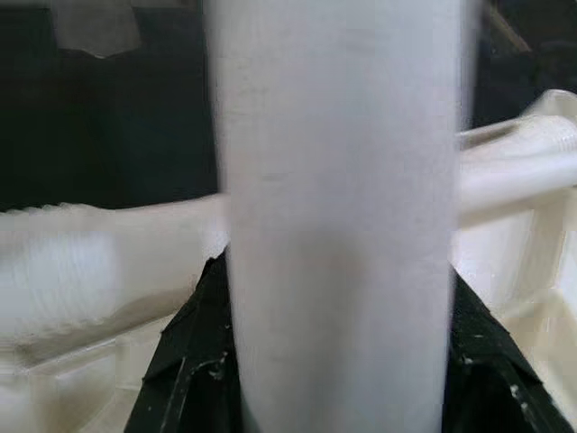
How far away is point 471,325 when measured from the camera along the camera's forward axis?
0.219 feet

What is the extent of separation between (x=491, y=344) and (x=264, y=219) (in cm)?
4.5

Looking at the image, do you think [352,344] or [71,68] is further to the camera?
[71,68]

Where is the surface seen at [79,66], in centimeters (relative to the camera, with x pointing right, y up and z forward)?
(-14.7, 10.4, 25.7)

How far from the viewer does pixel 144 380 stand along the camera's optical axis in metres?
0.061

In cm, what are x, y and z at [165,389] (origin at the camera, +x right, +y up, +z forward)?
(-2.0, -2.8, 5.8)

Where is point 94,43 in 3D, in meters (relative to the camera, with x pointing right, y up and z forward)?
(-0.144, 0.125, 0.270)

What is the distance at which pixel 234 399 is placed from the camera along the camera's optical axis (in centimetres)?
6.2

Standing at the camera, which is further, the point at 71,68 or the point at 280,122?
the point at 71,68

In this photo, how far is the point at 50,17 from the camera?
0.882ft

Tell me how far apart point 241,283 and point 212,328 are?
0.040 feet

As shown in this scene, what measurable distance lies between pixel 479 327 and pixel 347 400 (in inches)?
1.13

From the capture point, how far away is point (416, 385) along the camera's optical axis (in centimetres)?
5.8

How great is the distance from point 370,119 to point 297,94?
1.1 centimetres

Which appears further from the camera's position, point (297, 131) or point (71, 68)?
point (71, 68)

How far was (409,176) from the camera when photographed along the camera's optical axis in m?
0.055

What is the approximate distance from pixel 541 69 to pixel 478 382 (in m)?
0.490

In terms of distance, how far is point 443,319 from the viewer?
0.198 ft

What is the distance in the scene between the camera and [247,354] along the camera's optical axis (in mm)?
60

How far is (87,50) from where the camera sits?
0.265 m
